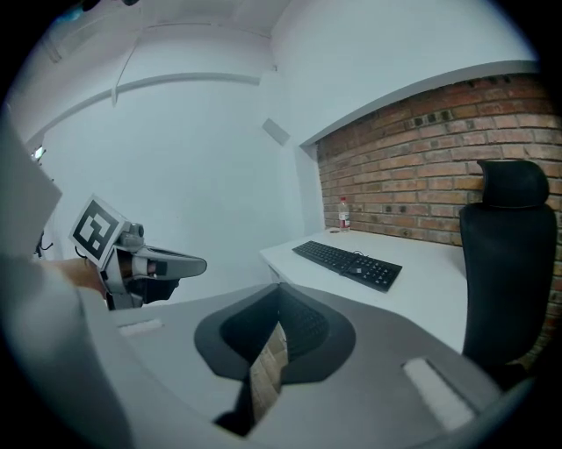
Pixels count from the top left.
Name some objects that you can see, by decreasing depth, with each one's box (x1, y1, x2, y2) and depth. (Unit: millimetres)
clear plastic bottle: [338, 196, 350, 232], 778 mm
black keyboard: [292, 241, 402, 292], 309 mm

